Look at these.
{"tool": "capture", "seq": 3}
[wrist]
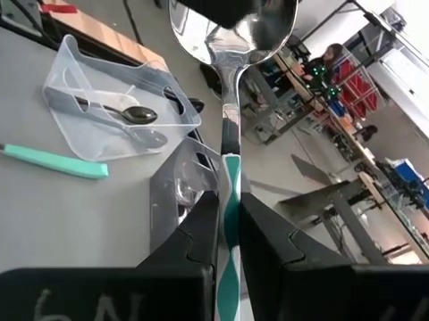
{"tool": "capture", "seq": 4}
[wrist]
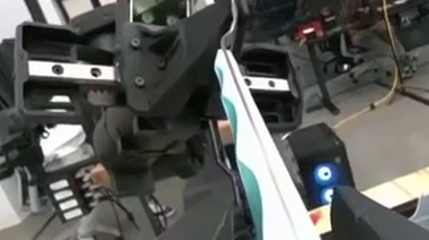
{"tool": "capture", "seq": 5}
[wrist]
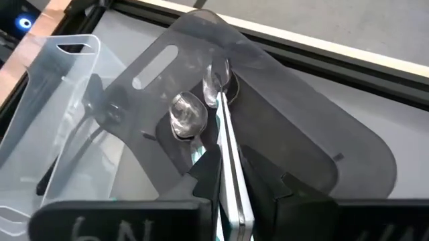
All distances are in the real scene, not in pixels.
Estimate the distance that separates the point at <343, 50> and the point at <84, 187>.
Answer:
1.1 feet
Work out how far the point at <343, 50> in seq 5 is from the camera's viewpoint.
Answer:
0.7 feet
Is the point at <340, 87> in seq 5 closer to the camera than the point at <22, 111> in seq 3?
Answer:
Yes
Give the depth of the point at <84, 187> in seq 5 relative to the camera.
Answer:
0.9 feet
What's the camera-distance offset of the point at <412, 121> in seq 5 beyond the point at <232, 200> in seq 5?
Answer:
0.4 feet
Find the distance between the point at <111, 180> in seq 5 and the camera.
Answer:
0.9 feet
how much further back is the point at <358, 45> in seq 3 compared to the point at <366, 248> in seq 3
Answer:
7.7 feet
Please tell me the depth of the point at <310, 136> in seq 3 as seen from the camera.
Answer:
20.1 feet
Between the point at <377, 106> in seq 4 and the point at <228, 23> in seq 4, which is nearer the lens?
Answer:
The point at <228, 23> in seq 4
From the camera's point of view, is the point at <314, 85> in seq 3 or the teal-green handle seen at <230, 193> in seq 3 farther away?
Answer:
The point at <314, 85> in seq 3
